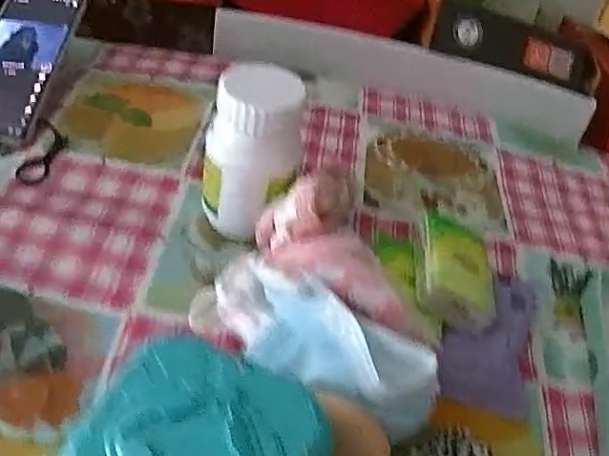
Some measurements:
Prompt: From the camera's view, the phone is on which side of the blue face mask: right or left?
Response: left

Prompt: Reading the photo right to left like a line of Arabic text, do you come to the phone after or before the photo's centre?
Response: after

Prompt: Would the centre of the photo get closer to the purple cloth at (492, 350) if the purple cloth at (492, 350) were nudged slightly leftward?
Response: yes

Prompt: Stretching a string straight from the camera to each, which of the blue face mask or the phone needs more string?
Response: the phone

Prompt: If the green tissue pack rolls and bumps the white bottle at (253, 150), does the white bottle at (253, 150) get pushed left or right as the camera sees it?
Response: left

